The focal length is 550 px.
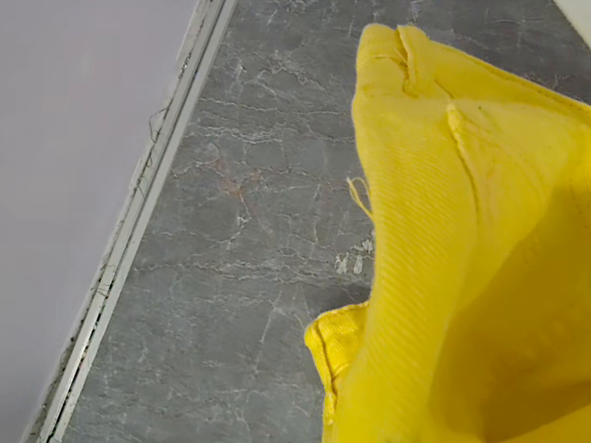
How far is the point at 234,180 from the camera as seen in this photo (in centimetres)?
38.5

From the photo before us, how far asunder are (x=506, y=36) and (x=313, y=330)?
20.1 centimetres

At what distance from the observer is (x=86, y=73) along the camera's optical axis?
420 millimetres

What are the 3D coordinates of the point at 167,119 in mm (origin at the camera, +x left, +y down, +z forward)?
(97, -78, 458)

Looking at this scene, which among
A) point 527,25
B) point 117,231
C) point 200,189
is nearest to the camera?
point 527,25

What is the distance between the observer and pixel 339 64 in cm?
36.3

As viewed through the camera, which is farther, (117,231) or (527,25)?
(117,231)

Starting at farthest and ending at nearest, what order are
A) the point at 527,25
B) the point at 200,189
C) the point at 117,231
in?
the point at 117,231
the point at 200,189
the point at 527,25

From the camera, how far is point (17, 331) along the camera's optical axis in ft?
1.496

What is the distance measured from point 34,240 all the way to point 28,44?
13.2 cm

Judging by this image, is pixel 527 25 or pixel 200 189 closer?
pixel 527 25

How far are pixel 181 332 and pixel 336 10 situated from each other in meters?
0.226

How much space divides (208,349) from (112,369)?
7.7cm

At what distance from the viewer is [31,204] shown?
425mm

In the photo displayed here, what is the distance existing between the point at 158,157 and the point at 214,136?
6.3 cm

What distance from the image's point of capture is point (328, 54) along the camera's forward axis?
36.7 cm

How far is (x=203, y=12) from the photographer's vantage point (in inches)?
17.58

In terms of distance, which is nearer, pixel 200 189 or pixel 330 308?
pixel 330 308

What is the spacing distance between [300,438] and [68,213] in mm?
240

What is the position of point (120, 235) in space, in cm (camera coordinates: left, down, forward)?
(13.7, 0.8, 48.5)

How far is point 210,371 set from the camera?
374 millimetres

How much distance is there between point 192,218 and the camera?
0.396 metres

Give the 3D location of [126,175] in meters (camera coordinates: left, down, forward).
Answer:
(0.131, -0.037, 0.477)
